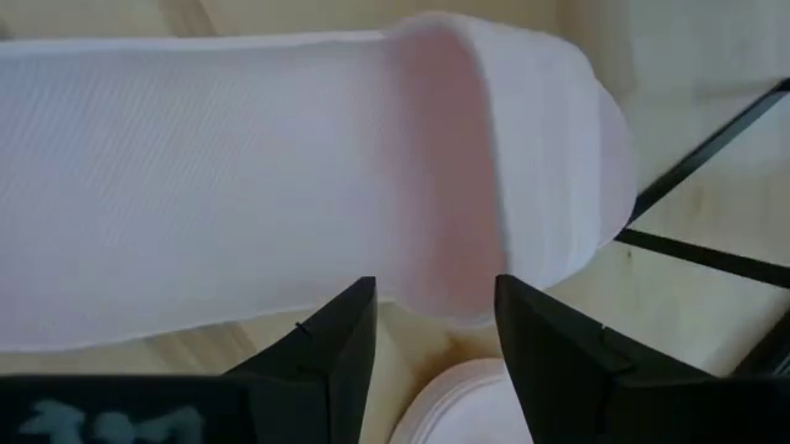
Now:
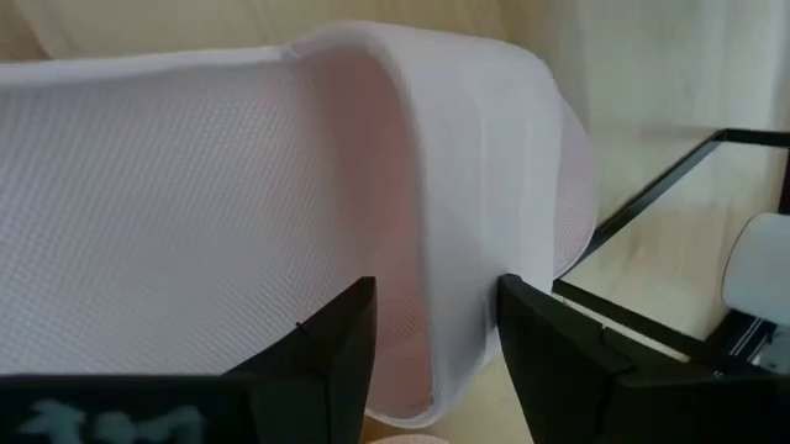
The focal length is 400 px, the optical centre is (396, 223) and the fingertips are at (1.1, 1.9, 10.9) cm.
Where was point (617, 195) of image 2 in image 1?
[675, 150]
